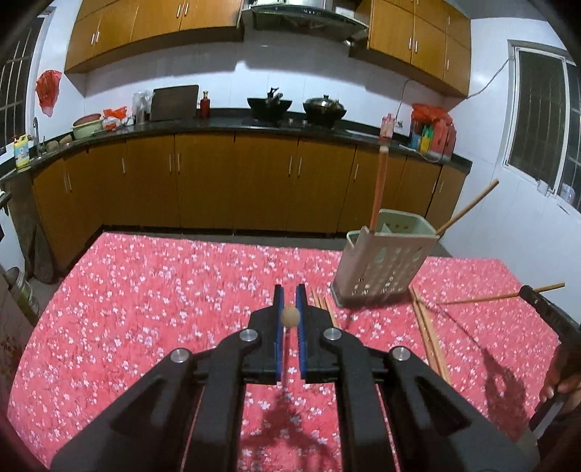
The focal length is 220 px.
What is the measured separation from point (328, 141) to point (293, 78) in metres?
0.748

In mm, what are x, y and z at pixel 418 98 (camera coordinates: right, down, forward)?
(1258, -1349, 1600)

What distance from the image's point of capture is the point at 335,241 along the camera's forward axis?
5.496ft

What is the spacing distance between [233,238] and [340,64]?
5.512 feet

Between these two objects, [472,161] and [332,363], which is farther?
[472,161]

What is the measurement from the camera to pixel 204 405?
4.6cm

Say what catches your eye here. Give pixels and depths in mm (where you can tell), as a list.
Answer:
- red floral table (163,291): 304 mm
- wooden chopstick (289,317)
- beige perforated utensil holder (385,267): 293 mm

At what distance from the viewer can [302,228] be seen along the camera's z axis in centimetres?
160.9

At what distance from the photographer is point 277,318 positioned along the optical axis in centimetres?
9.2

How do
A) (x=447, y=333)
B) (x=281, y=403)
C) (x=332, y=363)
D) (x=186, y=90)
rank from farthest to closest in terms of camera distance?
(x=186, y=90), (x=447, y=333), (x=281, y=403), (x=332, y=363)

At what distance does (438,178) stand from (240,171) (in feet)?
4.979

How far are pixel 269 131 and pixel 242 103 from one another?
2.068 ft

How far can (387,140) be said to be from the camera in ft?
5.515

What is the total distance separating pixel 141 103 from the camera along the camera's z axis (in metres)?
1.280

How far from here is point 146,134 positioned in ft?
3.525

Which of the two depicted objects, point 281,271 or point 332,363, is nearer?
point 332,363

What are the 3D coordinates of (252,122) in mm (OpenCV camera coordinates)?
(-248, -765, 1339)

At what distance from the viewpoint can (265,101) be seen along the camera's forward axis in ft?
4.039
